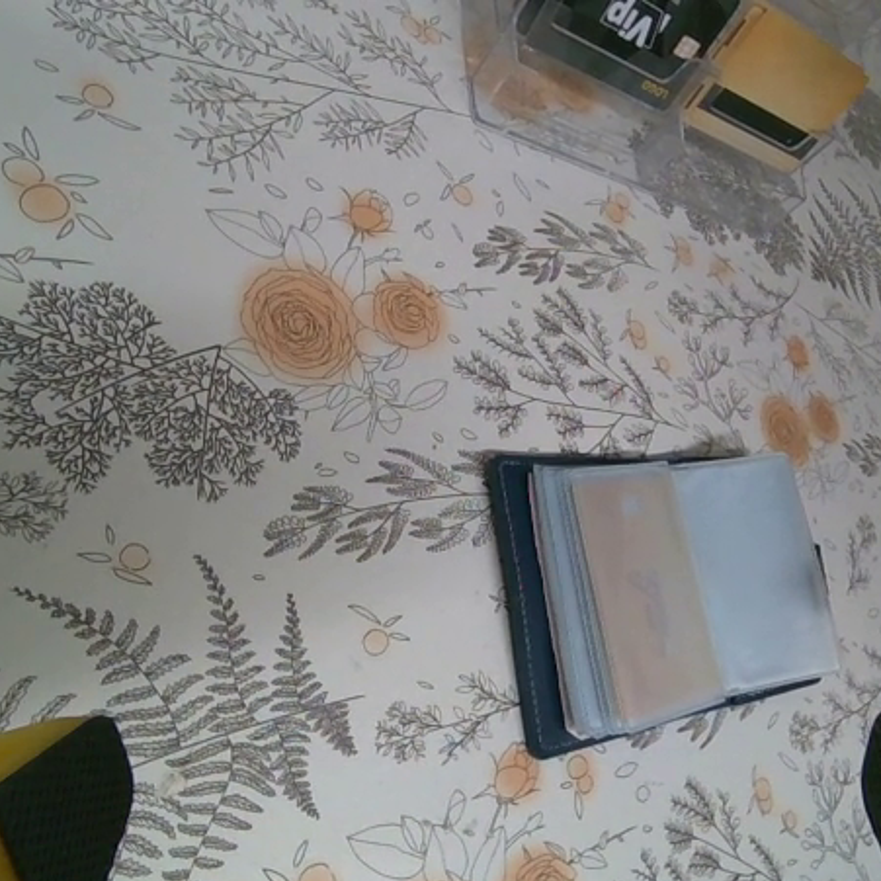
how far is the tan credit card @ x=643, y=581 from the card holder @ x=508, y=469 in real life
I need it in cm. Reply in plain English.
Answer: My estimate is 6.7 centimeters.
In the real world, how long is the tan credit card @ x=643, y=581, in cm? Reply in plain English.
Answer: 9.2 centimeters or so.
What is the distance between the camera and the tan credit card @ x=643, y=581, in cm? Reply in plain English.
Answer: It's 28.6 centimeters away.
